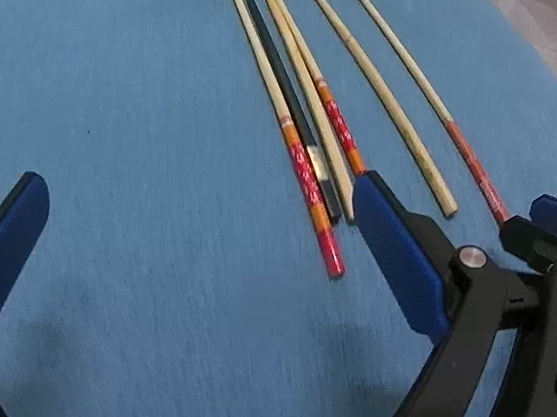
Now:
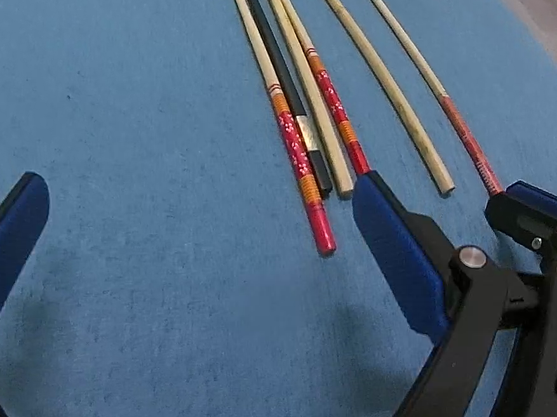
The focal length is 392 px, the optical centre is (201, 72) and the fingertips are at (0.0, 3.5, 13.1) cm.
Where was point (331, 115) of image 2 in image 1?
[339, 144]
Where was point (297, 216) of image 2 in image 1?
[308, 243]
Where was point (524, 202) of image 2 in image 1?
[541, 225]
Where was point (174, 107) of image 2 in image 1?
[187, 140]
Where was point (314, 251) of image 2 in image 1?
[324, 275]
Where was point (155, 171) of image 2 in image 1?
[173, 203]
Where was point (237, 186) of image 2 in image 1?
[251, 215]
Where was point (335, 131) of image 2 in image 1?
[344, 158]
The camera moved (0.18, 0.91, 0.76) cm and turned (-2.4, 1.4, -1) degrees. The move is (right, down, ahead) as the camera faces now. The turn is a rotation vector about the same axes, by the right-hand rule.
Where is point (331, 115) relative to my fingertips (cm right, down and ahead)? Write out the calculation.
Match in image 1: (339, 144)
Lens distortion: too large to triangulate
Depth: about 18.6 cm
Right of the camera: about 6.4 cm
Down from the camera: about 2.2 cm
From the fingertips = (right, down, depth) - fingertips = (6.4, 2.2, 18.6) - (0.0, 3.5, 13.1) = (6.4, -1.3, 5.5) cm
Would the fingertips close on that exact spot? no
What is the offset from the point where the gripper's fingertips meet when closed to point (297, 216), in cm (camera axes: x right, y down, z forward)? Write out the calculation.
Match in image 1: (308, 243)
Lens distortion: too large to triangulate
Depth: about 14.6 cm
Right of the camera: about 3.8 cm
Down from the camera: about 5.8 cm
From the fingertips = (right, down, depth) - fingertips = (3.8, 5.8, 14.6) - (0.0, 3.5, 13.1) = (3.8, 2.3, 1.5) cm
Would the fingertips close on that exact spot? no
